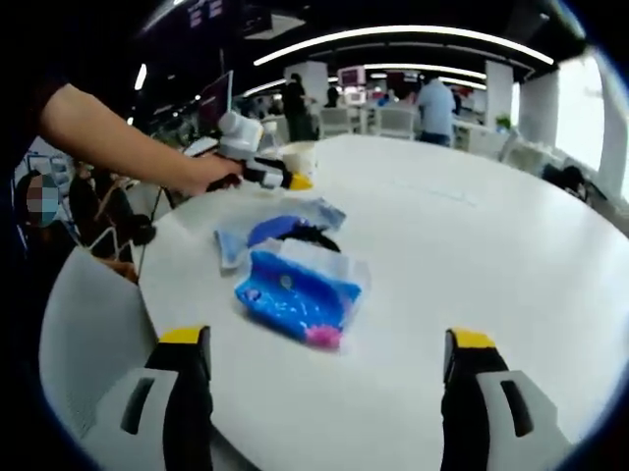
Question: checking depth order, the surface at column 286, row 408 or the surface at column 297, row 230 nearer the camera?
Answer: The surface at column 286, row 408

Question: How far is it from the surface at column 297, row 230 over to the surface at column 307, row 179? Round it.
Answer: 11 centimeters

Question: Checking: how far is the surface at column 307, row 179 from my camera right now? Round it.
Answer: 37 centimeters

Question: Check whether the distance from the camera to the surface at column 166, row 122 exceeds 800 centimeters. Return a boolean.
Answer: False

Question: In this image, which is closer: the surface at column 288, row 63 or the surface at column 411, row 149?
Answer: The surface at column 411, row 149

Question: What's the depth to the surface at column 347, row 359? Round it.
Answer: 18 centimeters

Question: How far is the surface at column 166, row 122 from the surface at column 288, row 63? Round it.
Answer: 353 centimeters

